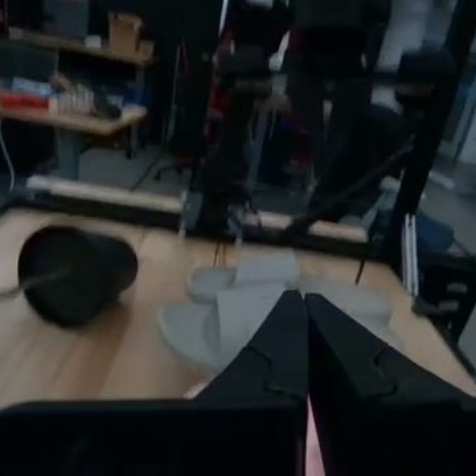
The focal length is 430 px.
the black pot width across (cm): 12
